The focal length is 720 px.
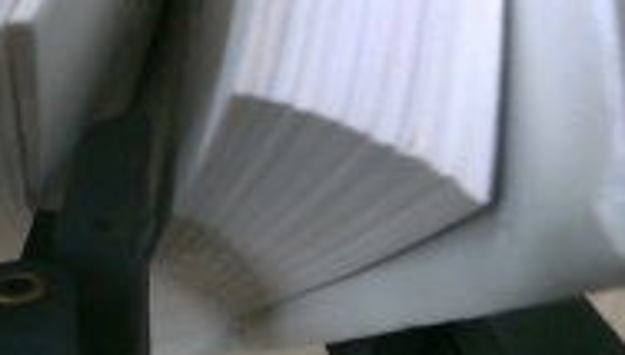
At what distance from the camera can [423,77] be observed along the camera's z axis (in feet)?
0.21

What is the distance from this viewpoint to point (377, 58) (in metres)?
0.06

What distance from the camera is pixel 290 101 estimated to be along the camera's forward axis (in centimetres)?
6.0

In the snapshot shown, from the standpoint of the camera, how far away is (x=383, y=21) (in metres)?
0.06

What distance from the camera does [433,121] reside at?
2.44 inches

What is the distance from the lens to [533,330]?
7.3 cm
